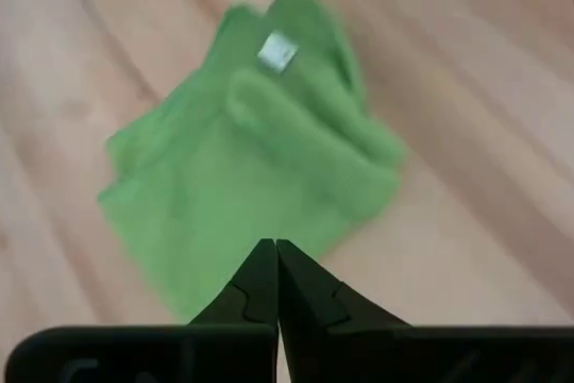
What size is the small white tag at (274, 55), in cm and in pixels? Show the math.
Real size ≈ 2.5 cm
Edges: (267, 68), (286, 38)
Size in the image = √((286 − 267)² + (68 − 38)²) = 36 px
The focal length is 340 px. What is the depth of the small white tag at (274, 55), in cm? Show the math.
Distance from the camera = focal length × real size / size in the image = 340 × 2.5 / 36 = 23.6 cm
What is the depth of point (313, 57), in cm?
23.2
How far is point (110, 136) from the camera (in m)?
0.281
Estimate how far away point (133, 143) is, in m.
0.264
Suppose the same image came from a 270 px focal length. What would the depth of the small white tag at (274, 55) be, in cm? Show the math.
Distance from the camera = focal length × real size / size in the image = 270 × 2.5 / 36 = 18.8 cm
